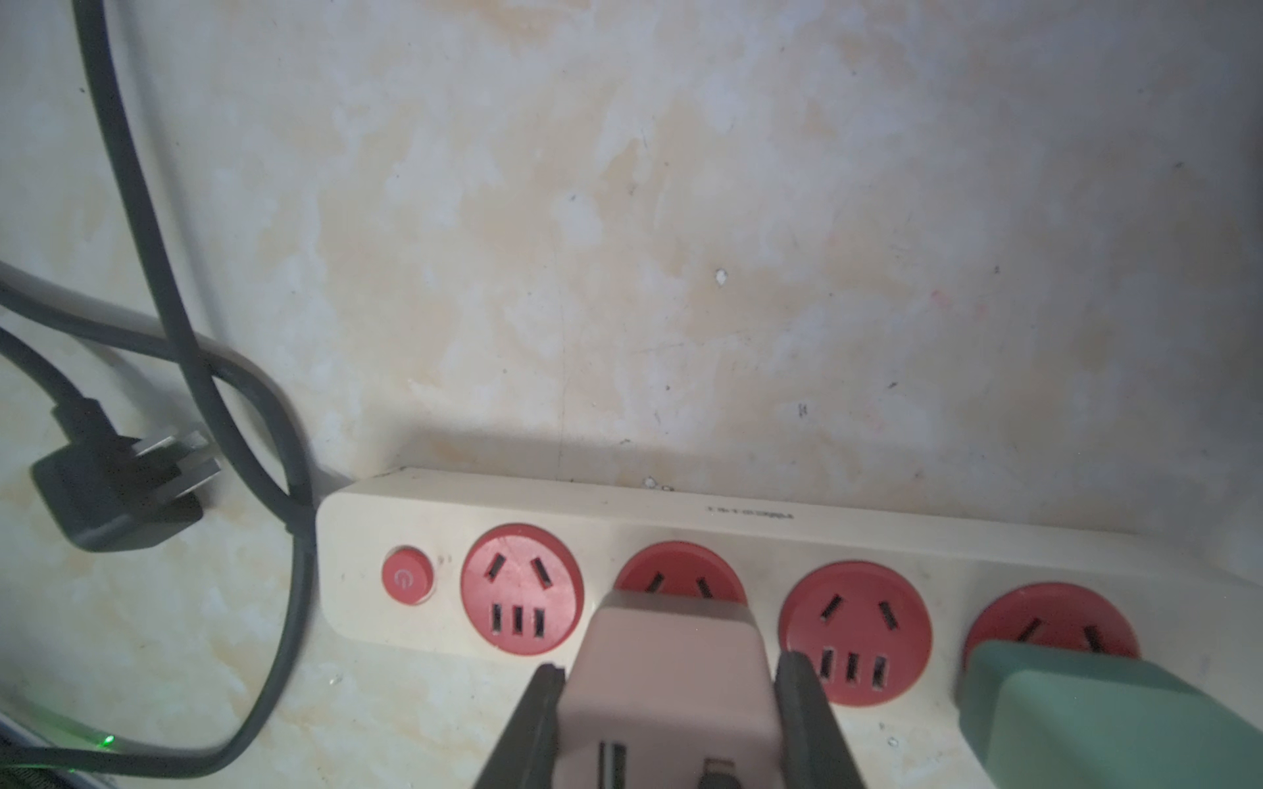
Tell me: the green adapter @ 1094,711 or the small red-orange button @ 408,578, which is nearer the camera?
green adapter
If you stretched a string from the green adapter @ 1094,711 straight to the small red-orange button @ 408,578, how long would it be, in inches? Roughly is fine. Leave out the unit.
6
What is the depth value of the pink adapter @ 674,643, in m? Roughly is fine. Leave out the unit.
0.09
